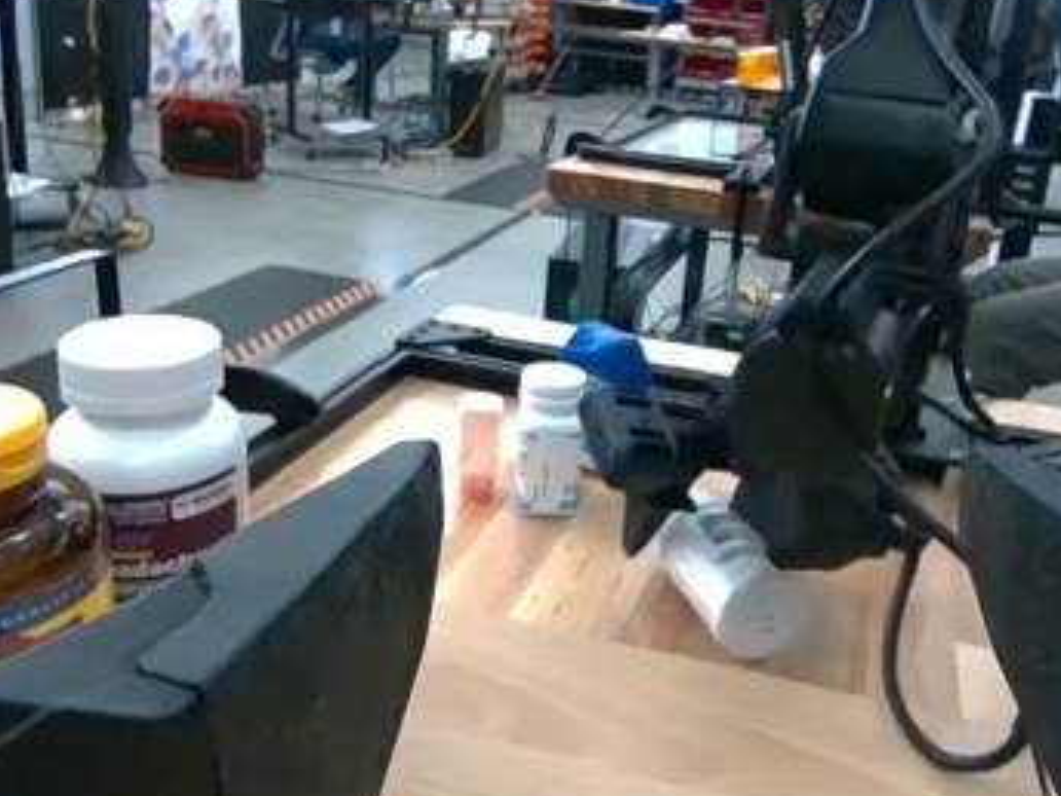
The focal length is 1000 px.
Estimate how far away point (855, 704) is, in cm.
39.2
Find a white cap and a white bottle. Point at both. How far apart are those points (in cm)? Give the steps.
White cap: pixel (137, 359), depth ≈ 32.4 cm
White bottle: pixel (553, 384), depth ≈ 58.3 cm
Offset across the image ≈ 11.8 cm
Depth offset = 58.3 − 32.4 = 25.9 cm
Total distance = √(offset across the image² + depth offset²) = √(11.8² + 25.9²) = 28.5 cm
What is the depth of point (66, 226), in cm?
374.3
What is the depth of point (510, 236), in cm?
427.4
